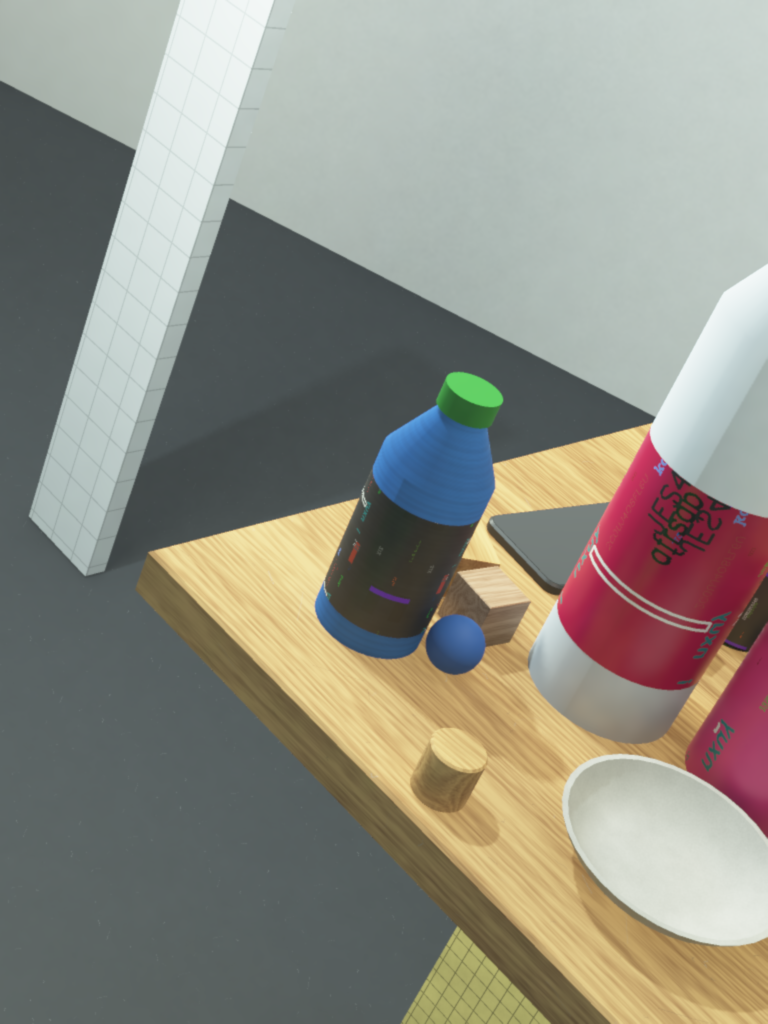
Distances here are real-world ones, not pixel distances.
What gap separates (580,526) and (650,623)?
20.7 centimetres

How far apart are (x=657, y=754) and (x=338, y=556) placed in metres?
0.204

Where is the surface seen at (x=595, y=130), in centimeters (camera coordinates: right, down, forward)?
(46.7, -84.3, 332.9)

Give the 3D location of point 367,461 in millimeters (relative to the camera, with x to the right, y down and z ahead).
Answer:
(-32, -97, 2894)

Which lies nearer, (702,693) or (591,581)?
(591,581)

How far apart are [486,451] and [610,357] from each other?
2846 millimetres

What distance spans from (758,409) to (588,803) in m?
0.208

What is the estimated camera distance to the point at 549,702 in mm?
814

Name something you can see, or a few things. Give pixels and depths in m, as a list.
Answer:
- cylinder (448, 770): 0.697 m
- block (487, 603): 0.813 m

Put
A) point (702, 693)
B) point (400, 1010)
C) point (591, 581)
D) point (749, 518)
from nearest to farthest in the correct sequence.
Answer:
point (749, 518) → point (591, 581) → point (702, 693) → point (400, 1010)

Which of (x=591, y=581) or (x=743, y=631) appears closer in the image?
(x=591, y=581)

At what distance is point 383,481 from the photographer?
0.749 meters

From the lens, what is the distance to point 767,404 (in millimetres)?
700

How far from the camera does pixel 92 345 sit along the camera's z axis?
218.1 centimetres

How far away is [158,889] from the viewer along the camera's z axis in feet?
6.090

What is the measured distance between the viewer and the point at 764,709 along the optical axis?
0.749 meters

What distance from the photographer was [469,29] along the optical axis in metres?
3.332

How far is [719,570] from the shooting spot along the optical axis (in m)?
0.747
